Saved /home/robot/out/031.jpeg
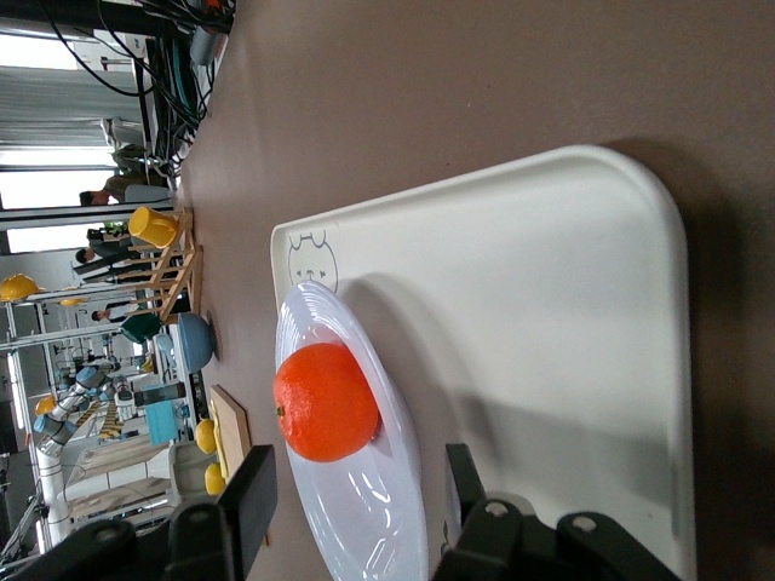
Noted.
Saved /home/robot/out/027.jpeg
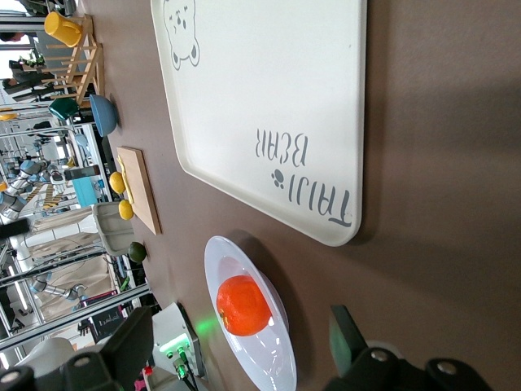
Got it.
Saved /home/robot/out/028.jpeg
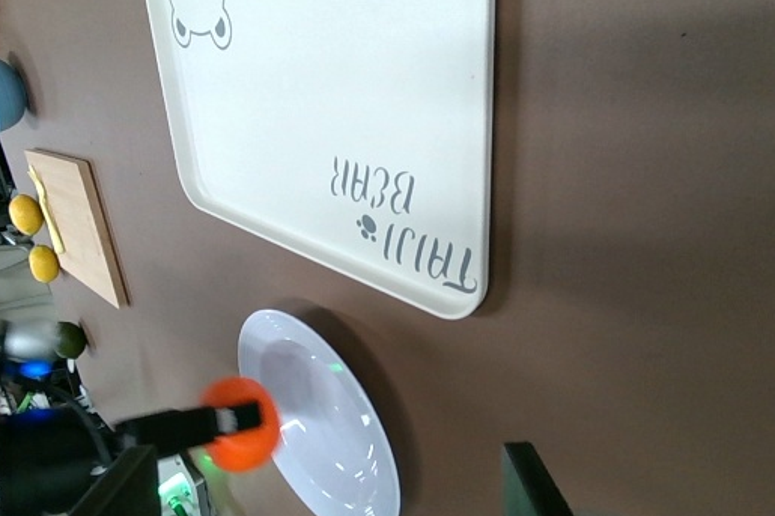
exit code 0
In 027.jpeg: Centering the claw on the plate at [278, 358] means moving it 3.2 cm to the right and 16.7 cm down.
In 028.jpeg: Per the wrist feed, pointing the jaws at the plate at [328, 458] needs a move down.
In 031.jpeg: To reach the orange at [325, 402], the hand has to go left.
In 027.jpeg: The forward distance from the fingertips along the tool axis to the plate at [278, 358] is 20.8 cm.
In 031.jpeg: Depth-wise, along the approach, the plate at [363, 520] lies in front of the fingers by 16.7 cm.
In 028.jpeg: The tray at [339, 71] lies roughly 27.7 cm from the fingertips.
